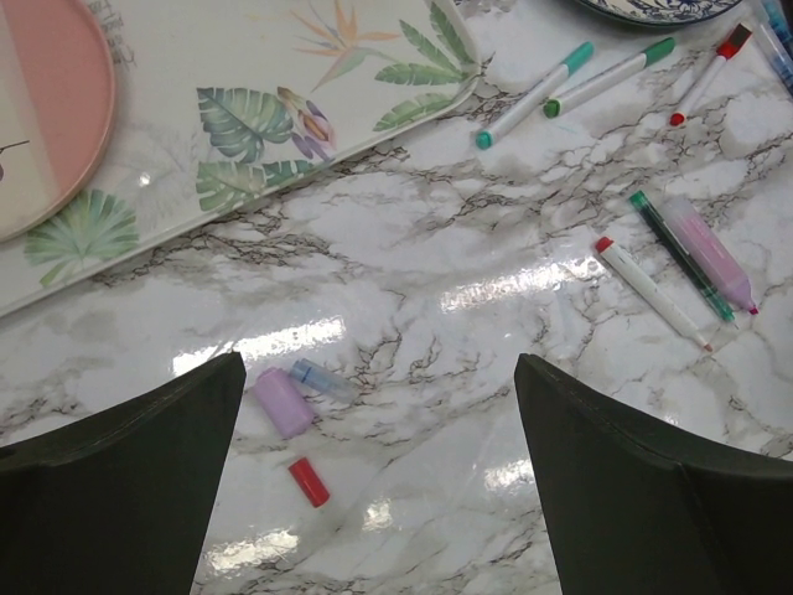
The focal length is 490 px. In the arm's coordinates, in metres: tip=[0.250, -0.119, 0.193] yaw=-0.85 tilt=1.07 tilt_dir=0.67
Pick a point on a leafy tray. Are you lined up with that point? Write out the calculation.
Leafy tray: at (187, 50)
Where the gripper would land if lowered vertically: (364, 383)
Gap right in the picture: about -0.127 m
Gap up in the picture: about 0.231 m
Picture right, in the arm's axes = (cos(yaw), sin(yaw)) = (cos(-0.85), sin(-0.85)) = (0.660, -0.751)
Picture up, in the arm's axes = (-sin(yaw), cos(yaw)) = (0.751, 0.660)
Move = gap right * picture right + gap up * picture up = -0.127 * (0.660, -0.751) + 0.231 * (0.751, 0.660) = (0.090, 0.248) m
Goal = tip + move = (0.250, -0.119) + (0.090, 0.248) = (0.340, 0.129) m
Distance to move = sqrt(0.090^2 + 0.248^2) = 0.264 m
Lined up (within 0.02 m)? 0.264 >= 0.02, so no
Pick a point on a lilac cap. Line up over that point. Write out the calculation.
Lilac cap: at (284, 402)
Where the gripper would land if lowered vertically: (364, 383)
Gap right in the picture: about -0.050 m
Gap up in the picture: about -0.012 m
Picture right, in the arm's axes = (cos(yaw), sin(yaw)) = (cos(-0.85), sin(-0.85)) = (0.660, -0.751)
Picture up, in the arm's axes = (-sin(yaw), cos(yaw)) = (0.751, 0.660)
Move = gap right * picture right + gap up * picture up = -0.050 * (0.660, -0.751) + (-0.012) * (0.751, 0.660) = (-0.042, 0.030) m
Goal = tip + move = (0.250, -0.119) + (-0.042, 0.030) = (0.208, -0.089) m
Distance to move = sqrt((-0.042)^2 + 0.030^2) = 0.052 m
Lined up before the move (within 0.02 m)? 0.052 >= 0.02, so no
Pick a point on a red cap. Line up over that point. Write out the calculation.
Red cap: at (307, 480)
Where the gripper would land if lowered vertically: (364, 383)
Gap right in the picture: about -0.034 m
Gap up in the picture: about -0.060 m
Picture right, in the arm's axes = (cos(yaw), sin(yaw)) = (cos(-0.85), sin(-0.85)) = (0.660, -0.751)
Picture up, in the arm's axes = (-sin(yaw), cos(yaw)) = (0.751, 0.660)
Move = gap right * picture right + gap up * picture up = -0.034 * (0.660, -0.751) + (-0.060) * (0.751, 0.660) = (-0.068, -0.014) m
Goal = tip + move = (0.250, -0.119) + (-0.068, -0.014) = (0.182, -0.133) m
Distance to move = sqrt((-0.068)^2 + (-0.014)^2) = 0.069 m
Lined up before the move (within 0.02 m)? 0.069 >= 0.02, so no
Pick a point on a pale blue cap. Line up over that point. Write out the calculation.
Pale blue cap: at (320, 377)
Where the gripper would land if lowered vertically: (364, 383)
Gap right in the picture: about -0.029 m
Gap up in the picture: about 0.004 m
Picture right, in the arm's axes = (cos(yaw), sin(yaw)) = (cos(-0.85), sin(-0.85)) = (0.660, -0.751)
Picture up, in the arm's axes = (-sin(yaw), cos(yaw)) = (0.751, 0.660)
Move = gap right * picture right + gap up * picture up = -0.029 * (0.660, -0.751) + 0.004 * (0.751, 0.660) = (-0.016, 0.024) m
Goal = tip + move = (0.250, -0.119) + (-0.016, 0.024) = (0.234, -0.095) m
Distance to move = sqrt((-0.016)^2 + 0.024^2) = 0.029 m
Lined up before the move (within 0.02 m)? 0.029 >= 0.02, so no
